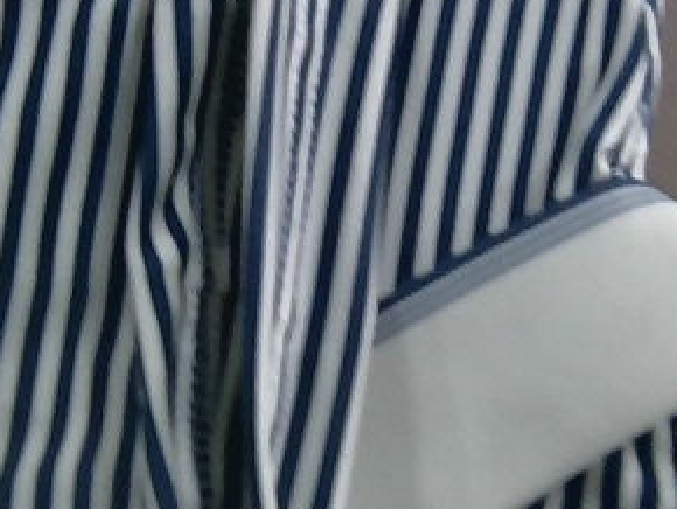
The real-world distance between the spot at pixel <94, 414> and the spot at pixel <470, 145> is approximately 7.7 cm.
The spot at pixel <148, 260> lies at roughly 17.4 cm from the camera.
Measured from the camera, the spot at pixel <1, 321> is 17.6 cm away.
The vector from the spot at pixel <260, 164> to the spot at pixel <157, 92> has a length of 2.2 cm.
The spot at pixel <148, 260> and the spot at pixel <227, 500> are 4.1 cm apart.
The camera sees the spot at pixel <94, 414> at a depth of 17.5 cm.
